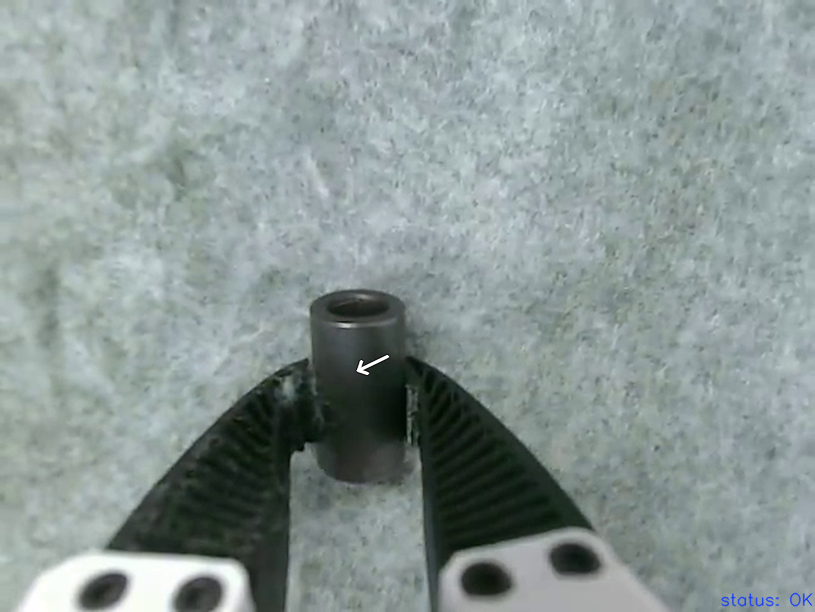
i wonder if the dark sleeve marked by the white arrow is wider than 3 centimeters no
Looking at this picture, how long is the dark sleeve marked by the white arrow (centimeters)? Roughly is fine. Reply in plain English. I'd put the dark sleeve marked by the white arrow at 4 centimeters.
